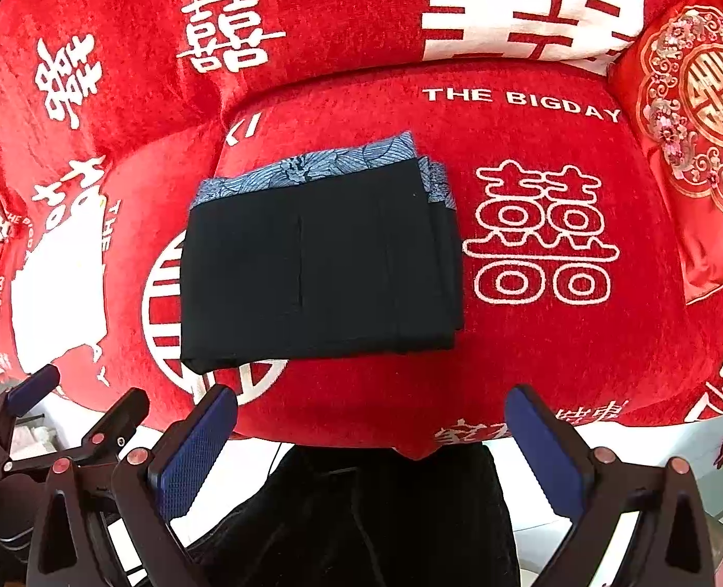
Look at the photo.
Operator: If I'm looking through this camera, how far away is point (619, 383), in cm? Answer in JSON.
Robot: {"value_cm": 28.6}
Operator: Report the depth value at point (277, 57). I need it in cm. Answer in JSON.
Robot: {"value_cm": 34.7}
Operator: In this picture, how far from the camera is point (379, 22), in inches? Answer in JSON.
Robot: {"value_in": 11.9}
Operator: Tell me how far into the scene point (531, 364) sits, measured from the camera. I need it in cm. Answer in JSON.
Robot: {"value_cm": 30.7}
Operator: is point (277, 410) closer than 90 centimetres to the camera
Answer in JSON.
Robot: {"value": true}
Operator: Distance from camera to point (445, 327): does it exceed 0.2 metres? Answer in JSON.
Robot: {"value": true}
